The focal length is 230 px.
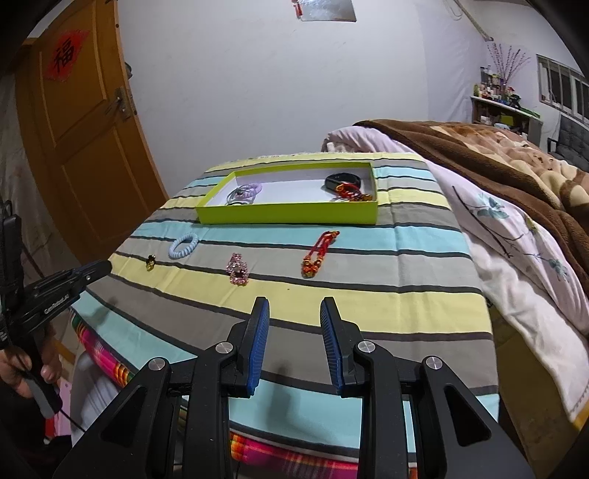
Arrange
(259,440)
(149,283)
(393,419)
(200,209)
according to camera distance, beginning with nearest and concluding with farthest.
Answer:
(393,419) → (259,440) → (149,283) → (200,209)

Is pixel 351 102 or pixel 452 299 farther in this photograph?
pixel 351 102

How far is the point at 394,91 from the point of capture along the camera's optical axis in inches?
49.81

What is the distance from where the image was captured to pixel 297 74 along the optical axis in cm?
110.8

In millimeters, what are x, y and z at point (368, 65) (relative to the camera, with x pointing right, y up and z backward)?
(520, 1249, -1122)

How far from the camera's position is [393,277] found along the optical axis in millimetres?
214

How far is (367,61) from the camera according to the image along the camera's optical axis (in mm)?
1103

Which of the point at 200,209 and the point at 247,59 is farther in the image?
the point at 247,59

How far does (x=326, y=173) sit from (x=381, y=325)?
310 mm

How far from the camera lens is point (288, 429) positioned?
121mm

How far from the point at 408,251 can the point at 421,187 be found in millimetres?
174

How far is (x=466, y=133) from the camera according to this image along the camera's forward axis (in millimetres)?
669

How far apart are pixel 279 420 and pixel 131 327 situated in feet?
0.669

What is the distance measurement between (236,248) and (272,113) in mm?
1265

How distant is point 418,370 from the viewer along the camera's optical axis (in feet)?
0.219

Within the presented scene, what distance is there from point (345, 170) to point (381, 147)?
308 mm

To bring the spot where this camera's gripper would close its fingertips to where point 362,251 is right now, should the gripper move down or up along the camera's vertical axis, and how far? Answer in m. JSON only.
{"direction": "up", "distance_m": 0.032}

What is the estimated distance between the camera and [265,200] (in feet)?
1.266

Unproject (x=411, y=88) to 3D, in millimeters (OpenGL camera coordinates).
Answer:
(922, 1236, -1263)

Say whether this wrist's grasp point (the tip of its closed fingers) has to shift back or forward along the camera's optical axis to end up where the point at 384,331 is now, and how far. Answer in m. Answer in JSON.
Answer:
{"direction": "forward", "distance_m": 0.043}

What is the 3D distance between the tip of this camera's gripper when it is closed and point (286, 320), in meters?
0.077

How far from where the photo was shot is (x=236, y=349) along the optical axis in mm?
78

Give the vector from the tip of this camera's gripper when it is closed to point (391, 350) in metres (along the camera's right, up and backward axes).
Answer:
(0.078, -0.047, -0.027)

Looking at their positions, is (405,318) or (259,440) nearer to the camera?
(259,440)

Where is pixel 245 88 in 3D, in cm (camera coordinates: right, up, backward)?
(-28.6, 96.0, -110.3)

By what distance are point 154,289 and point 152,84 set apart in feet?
4.661

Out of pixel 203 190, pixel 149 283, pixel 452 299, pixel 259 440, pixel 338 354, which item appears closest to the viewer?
pixel 338 354
